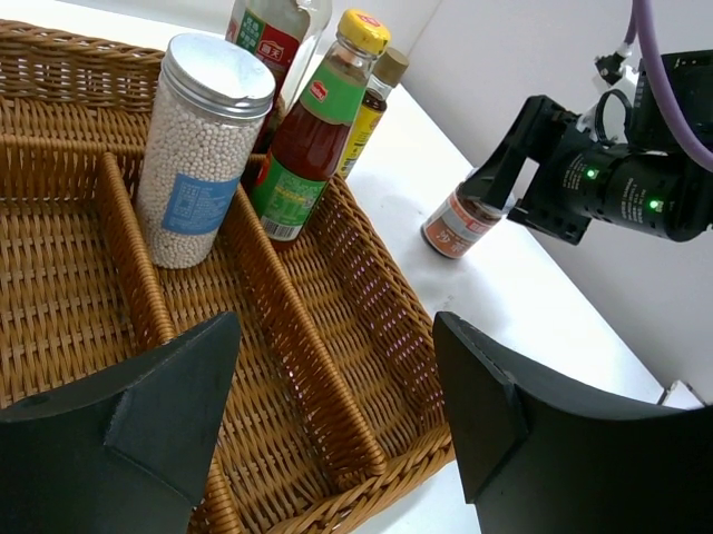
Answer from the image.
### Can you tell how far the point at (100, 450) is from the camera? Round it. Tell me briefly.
It's 0.07 meters away.

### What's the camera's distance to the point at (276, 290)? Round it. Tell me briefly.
Close to 0.30 meters.

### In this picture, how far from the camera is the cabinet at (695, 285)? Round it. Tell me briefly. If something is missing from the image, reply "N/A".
N/A

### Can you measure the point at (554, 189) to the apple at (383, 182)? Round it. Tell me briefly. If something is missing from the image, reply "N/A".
N/A

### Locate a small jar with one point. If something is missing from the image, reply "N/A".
(459, 226)

